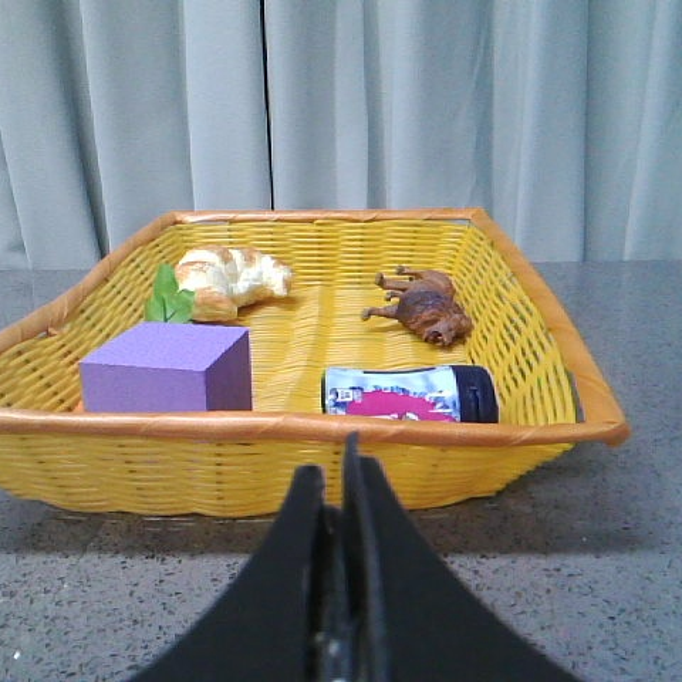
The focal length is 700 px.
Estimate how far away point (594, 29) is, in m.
0.701
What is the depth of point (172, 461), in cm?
27.2
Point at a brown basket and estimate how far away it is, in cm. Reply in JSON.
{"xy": [448, 465], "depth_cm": 27.5}
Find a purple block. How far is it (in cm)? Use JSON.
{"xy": [161, 365], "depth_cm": 30.5}
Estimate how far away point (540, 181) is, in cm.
74.3
